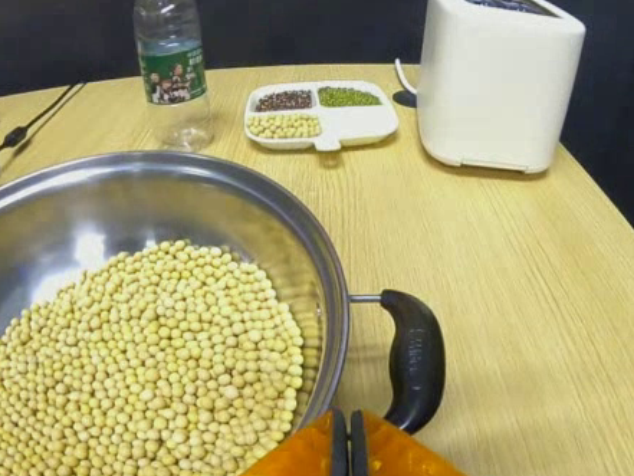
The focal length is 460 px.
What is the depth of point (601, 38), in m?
0.679
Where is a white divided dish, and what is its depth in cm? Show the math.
Location: (357, 125)
Opposite edges: (245, 115), (396, 115)
Apparent size = 396 − 245 = 151 px
True size ≈ 15.8 cm
Distance = focal length × true size ÷ apparent size = 460 × 15.8 ÷ 151 = 48.1 cm
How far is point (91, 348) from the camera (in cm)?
22.8
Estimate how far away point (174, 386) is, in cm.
21.3
